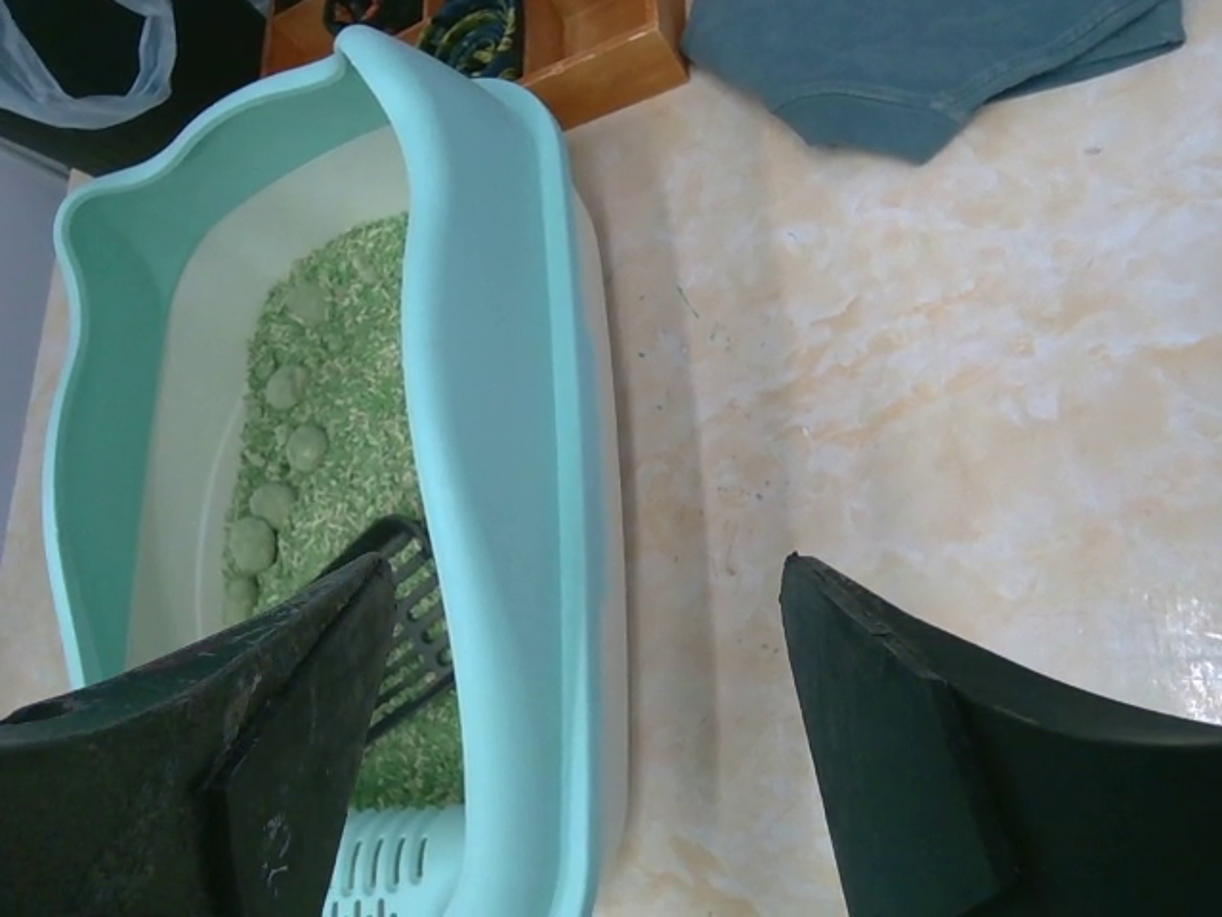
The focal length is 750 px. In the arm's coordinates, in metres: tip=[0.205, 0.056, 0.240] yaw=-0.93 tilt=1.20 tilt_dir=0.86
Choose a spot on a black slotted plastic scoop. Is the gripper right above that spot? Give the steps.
Black slotted plastic scoop: pixel (417, 677)
Spot straight below the gripper: (838, 628)
Error right in the image ~ -0.246 m
Error up in the image ~ -0.022 m
Image right, in the arm's axes = (cos(yaw), sin(yaw)) = (cos(-0.93), sin(-0.93)) = (0.598, -0.802)
Image up, in the arm's axes = (-sin(yaw), cos(yaw)) = (0.802, 0.598)
Move = error right * image right + error up * image up = -0.246 * (0.598, -0.802) + (-0.022) * (0.802, 0.598) = (-0.165, 0.184) m
Target = tip + move = (0.205, 0.056) + (-0.165, 0.184) = (0.040, 0.240) m
Distance to move = sqrt((-0.165)**2 + 0.184**2) = 0.247 m
Lined up (within 0.02 m)? 0.247 >= 0.02, so no
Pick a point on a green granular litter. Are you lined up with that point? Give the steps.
Green granular litter: pixel (329, 323)
Spot straight below the gripper: (838, 628)
Error right in the image ~ -0.333 m
Error up in the image ~ 0.220 m
Image right, in the arm's axes = (cos(yaw), sin(yaw)) = (cos(-0.93), sin(-0.93)) = (0.598, -0.802)
Image up, in the arm's axes = (-sin(yaw), cos(yaw)) = (0.802, 0.598)
Move = error right * image right + error up * image up = -0.333 * (0.598, -0.802) + 0.220 * (0.802, 0.598) = (-0.023, 0.399) m
Target = tip + move = (0.205, 0.056) + (-0.023, 0.399) = (0.182, 0.455) m
Distance to move = sqrt((-0.023)**2 + 0.399**2) = 0.400 m
Lined up (within 0.02 m)? 0.400 >= 0.02, so no
